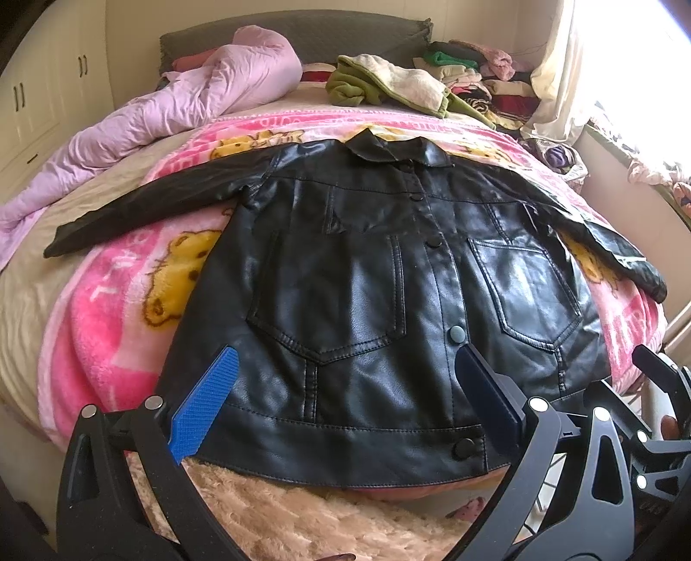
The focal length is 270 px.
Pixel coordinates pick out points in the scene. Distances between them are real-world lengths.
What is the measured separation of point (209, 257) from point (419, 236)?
225mm

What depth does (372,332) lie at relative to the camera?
0.204 meters

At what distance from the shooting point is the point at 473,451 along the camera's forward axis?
0.488ft

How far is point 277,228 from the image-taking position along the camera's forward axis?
29.2 centimetres

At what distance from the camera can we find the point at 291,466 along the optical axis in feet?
0.429

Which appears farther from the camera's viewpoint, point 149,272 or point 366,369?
point 149,272

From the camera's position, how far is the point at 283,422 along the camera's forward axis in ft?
0.493

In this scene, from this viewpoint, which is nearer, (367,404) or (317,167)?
(367,404)

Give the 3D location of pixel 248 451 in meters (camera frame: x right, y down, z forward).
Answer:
(-0.060, 0.110, 0.130)

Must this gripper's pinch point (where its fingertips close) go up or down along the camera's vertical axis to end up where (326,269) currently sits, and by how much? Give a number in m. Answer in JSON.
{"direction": "up", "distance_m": 0.039}

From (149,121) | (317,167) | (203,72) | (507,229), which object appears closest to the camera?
(507,229)

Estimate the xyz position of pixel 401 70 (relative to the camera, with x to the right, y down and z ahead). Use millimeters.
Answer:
(252, -896, 900)

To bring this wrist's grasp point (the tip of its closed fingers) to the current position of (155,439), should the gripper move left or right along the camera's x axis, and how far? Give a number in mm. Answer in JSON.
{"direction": "left", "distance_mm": 51}

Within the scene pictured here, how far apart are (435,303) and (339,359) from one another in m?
0.100

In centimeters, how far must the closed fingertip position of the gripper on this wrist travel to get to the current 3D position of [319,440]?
7.6

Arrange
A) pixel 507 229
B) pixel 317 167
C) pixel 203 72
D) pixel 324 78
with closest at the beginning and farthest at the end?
1. pixel 507 229
2. pixel 317 167
3. pixel 203 72
4. pixel 324 78

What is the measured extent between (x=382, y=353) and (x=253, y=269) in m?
0.138

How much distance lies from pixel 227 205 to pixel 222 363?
28.6cm

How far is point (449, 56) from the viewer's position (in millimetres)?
1230

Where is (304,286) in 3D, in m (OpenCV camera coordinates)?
(-0.035, 0.010, 0.228)

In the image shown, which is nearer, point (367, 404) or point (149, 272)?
point (367, 404)

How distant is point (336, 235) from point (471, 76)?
1.793 m

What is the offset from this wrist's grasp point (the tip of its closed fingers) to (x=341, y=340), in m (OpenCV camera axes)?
(-0.002, 0.016, 0.066)

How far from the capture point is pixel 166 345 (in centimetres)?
18.7

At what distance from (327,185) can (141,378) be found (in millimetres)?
324

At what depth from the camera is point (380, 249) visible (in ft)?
0.868

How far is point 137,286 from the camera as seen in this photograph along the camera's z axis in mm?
222
